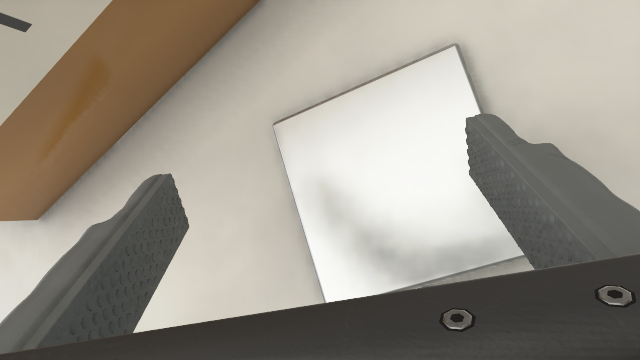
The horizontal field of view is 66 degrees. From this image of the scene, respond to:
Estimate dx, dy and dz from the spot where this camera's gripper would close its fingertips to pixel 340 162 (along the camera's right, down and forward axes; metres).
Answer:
(0.010, -0.006, 0.052)

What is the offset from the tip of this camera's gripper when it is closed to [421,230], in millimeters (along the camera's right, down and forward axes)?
(46, 25, 35)

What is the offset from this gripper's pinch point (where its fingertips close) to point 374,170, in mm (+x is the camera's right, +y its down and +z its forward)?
(26, -2, 45)

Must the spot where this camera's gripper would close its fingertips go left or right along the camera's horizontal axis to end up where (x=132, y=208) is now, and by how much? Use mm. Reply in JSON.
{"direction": "left", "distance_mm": 61}

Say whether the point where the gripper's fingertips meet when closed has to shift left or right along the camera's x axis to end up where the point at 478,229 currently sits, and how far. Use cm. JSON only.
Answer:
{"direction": "right", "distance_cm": 6.8}

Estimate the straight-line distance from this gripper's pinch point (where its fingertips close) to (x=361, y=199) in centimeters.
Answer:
5.2

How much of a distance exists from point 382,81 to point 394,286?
0.096 meters

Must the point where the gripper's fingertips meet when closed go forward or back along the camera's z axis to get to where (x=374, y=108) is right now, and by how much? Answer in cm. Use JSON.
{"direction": "forward", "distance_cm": 4.7}

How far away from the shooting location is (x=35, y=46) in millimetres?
206

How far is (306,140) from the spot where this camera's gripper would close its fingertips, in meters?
0.062

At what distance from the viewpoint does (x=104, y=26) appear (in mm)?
218

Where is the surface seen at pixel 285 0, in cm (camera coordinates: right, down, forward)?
(-1.8, -9.5, 25.9)

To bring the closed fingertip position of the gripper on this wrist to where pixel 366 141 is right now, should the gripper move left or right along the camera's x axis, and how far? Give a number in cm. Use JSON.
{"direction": "right", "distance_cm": 2.2}

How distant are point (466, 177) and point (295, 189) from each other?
8.3 centimetres

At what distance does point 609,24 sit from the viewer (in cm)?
20.0

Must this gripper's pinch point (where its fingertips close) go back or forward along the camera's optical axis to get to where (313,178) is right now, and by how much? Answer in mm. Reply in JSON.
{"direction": "forward", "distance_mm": 57}

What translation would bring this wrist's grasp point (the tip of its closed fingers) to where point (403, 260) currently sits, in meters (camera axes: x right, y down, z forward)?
(0.038, 0.039, 0.038)

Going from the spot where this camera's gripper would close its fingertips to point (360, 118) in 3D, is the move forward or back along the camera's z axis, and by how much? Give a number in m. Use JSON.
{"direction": "forward", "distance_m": 0.049}

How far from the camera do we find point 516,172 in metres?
0.128
